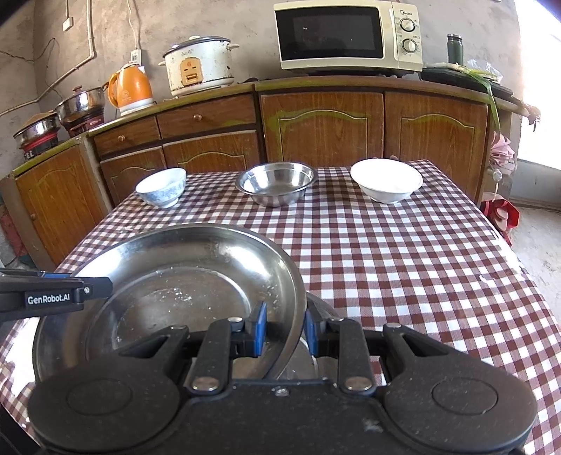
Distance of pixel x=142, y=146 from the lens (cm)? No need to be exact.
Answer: 87 centimeters
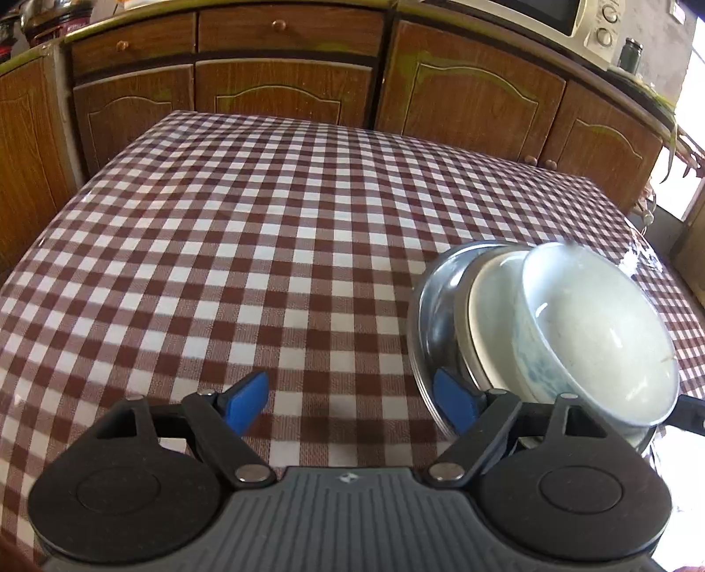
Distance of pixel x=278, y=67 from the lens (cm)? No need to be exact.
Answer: 52 centimeters
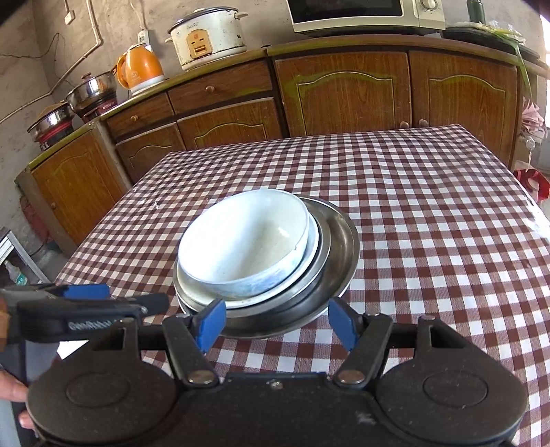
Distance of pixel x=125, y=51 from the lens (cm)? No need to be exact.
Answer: 102 centimeters
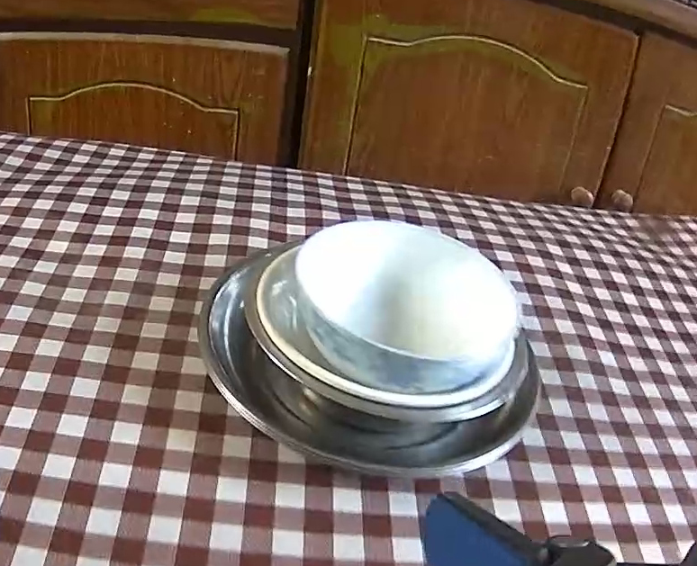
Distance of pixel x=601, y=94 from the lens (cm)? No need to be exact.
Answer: 76 centimeters
